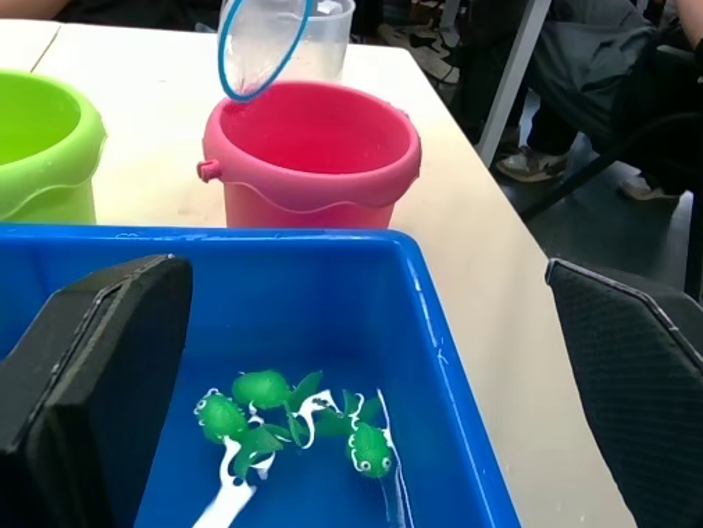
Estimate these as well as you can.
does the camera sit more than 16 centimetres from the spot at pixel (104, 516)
No
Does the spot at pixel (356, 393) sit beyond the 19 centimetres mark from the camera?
Yes
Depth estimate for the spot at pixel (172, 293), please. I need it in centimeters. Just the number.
8.6
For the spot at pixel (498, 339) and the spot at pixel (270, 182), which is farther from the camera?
spot at pixel (498, 339)
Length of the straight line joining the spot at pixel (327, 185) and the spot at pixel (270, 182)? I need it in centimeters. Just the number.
2.6
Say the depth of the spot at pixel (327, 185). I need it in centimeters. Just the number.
24.9
